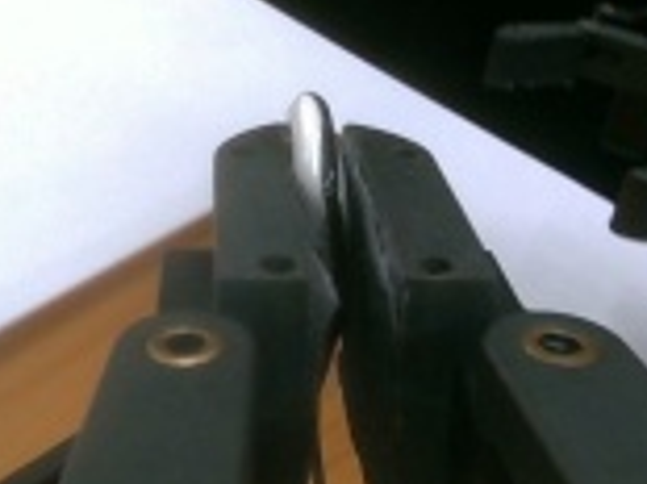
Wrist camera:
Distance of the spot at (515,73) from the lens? around 37.4 cm
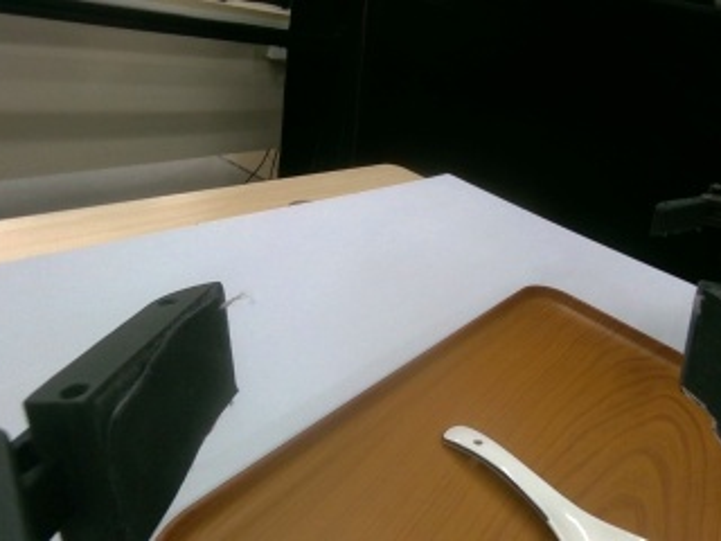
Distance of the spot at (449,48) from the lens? around 132.3 cm
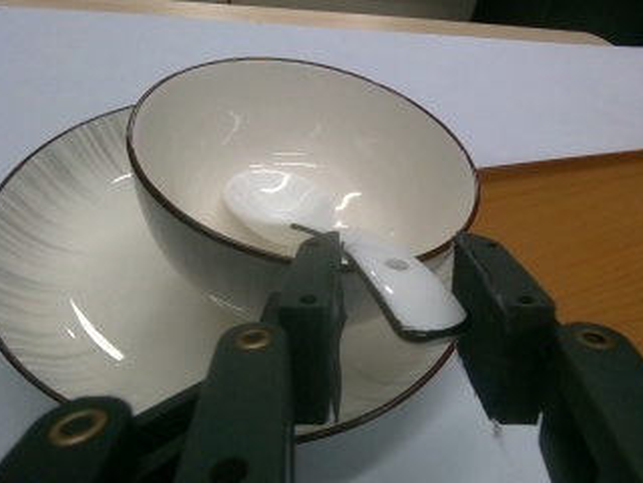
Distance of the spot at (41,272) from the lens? around 16.0 cm
